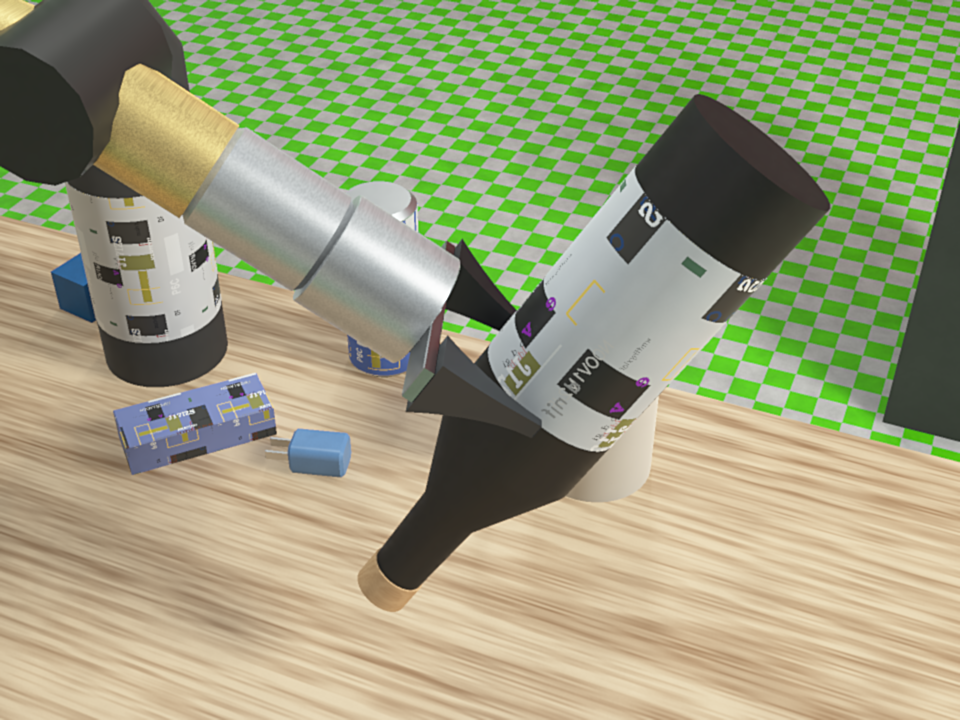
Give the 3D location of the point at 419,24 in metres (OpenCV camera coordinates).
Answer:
(-0.156, -0.864, 3.351)

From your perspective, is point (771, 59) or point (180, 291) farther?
point (771, 59)

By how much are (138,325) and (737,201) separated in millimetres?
489

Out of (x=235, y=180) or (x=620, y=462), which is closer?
(x=235, y=180)

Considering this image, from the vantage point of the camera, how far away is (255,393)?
87.4 cm

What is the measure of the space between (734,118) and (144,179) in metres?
0.258

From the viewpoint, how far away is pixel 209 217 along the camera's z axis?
560 mm

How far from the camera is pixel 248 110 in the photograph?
117.53 inches

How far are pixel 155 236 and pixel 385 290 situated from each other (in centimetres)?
32.4

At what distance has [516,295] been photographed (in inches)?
95.18

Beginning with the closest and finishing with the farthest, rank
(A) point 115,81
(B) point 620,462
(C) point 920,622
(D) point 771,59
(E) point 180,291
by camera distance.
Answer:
(A) point 115,81 < (C) point 920,622 < (B) point 620,462 < (E) point 180,291 < (D) point 771,59

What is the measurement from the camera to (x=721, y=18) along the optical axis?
11.090ft

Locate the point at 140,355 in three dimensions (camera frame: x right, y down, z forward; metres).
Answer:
(-0.235, -0.003, 0.900)

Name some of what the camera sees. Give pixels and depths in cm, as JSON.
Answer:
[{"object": "plug", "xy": [314, 452], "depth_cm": 83.3}]

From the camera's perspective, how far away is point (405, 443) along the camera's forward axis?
0.872 metres

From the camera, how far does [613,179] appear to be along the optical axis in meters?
2.745

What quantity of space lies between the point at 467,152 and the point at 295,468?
206.2 centimetres

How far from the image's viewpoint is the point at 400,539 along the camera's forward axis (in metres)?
0.660
